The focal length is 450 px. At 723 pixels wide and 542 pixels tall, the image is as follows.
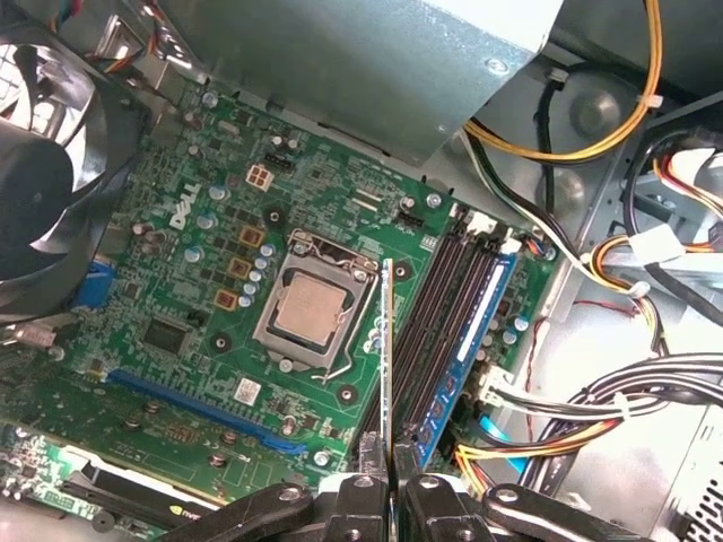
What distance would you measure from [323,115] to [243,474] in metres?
0.18

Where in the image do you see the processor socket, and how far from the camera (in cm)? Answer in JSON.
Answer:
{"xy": [312, 312], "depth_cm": 24.2}

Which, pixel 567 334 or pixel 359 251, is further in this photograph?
pixel 567 334

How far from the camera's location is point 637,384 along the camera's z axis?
20.5 centimetres

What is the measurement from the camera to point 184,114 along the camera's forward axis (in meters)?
0.23

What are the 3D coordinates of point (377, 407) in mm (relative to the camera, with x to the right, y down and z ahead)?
(10, 71, 246)

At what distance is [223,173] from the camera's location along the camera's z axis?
0.791 ft

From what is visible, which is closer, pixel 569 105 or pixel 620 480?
pixel 569 105

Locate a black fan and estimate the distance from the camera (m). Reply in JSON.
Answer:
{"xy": [55, 169], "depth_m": 0.146}

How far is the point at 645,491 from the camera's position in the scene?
0.29 metres

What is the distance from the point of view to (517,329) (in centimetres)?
24.7

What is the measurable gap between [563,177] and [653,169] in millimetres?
51

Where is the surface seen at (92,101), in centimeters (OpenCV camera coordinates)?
(-9.6, -6.3, 15.8)

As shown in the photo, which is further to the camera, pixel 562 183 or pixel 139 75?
pixel 562 183

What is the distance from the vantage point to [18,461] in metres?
0.24

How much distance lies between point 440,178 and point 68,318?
21.4cm

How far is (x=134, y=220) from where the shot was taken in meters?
0.24

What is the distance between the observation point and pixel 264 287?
0.797ft

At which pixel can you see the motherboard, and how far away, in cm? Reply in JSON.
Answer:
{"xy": [182, 259], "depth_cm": 24.2}

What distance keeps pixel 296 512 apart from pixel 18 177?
125 mm
